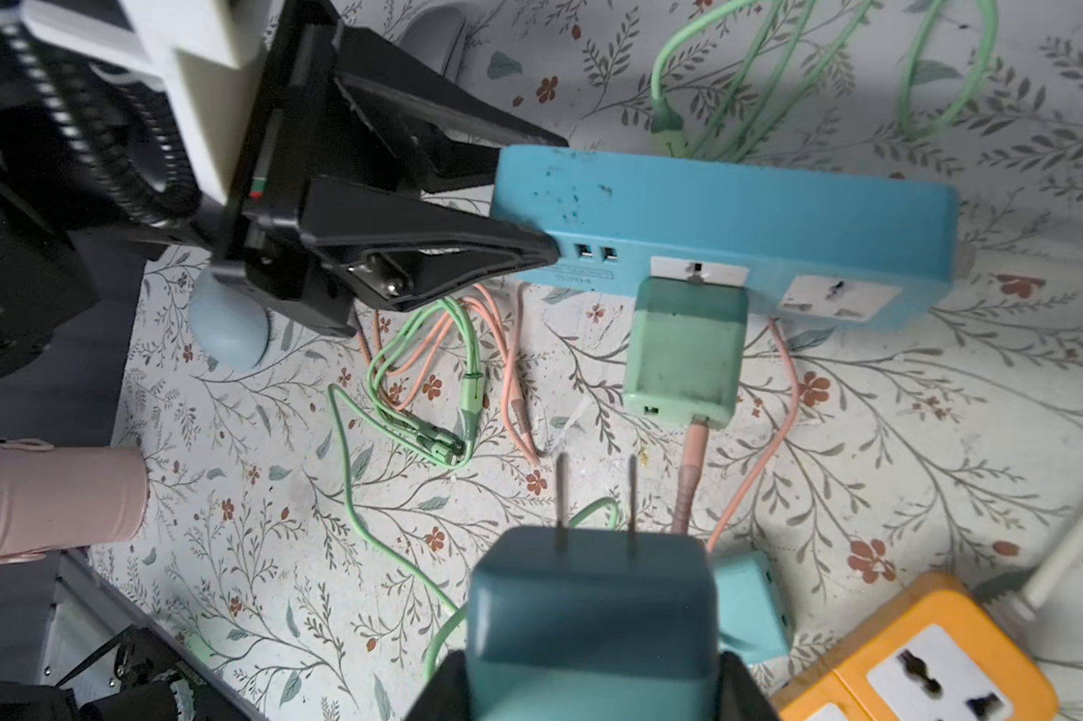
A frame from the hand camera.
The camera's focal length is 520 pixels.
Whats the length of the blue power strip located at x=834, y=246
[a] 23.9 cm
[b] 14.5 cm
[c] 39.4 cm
b
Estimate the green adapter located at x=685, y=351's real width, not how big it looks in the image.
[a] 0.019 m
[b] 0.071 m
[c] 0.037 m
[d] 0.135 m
c
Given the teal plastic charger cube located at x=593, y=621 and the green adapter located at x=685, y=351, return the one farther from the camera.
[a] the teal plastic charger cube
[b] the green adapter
b
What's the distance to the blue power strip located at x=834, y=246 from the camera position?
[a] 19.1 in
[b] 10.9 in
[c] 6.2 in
c
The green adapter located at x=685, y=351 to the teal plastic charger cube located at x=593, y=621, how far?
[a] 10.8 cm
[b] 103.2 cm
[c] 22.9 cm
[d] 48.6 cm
a
